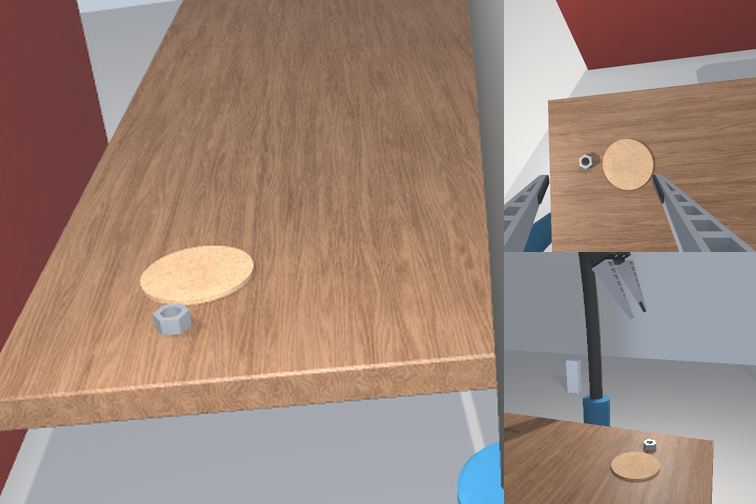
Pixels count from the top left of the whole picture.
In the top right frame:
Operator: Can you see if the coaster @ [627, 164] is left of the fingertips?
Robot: No
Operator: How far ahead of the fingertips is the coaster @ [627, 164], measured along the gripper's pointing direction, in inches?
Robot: 10.4in
